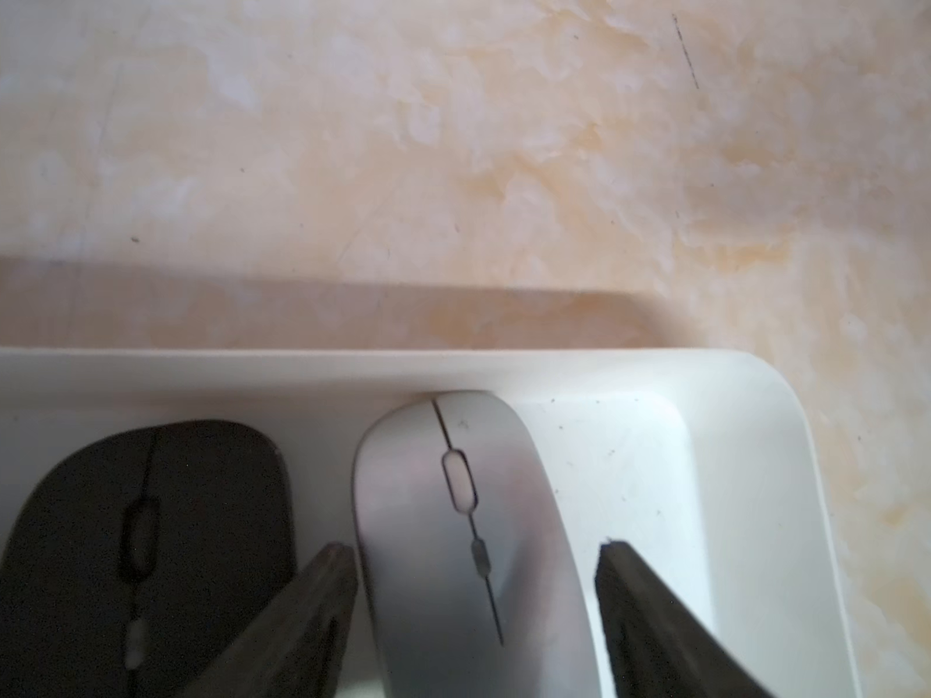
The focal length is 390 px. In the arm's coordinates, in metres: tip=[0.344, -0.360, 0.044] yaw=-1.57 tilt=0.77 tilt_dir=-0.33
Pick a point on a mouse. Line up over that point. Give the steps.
Mouse: pixel (480, 619)
Going straight down, the gripper lands at: (461, 557)
Error right in the image ≈ 0.005 m
Error up in the image ≈ -0.013 m
Image right, in the arm's axes = (cos(yaw), sin(yaw)) = (cos(-1.57), sin(-1.57)) = (0.001, -1.000)
Image up, in the arm's axes = (-sin(yaw), cos(yaw)) = (1.000, 0.001)
Move = error right × image right + error up × image up = 0.005 × (0.001, -1.000) + (-0.013) × (1.000, 0.001) = (-0.013, -0.005) m
Goal = tip + move = (0.344, -0.360) + (-0.013, -0.005) = (0.331, -0.365) m
Distance to move = √((-0.013)² + (-0.005)²) = 0.014 m
Lined up already (within 0.02 m)? 0.014 < 0.02, so yes
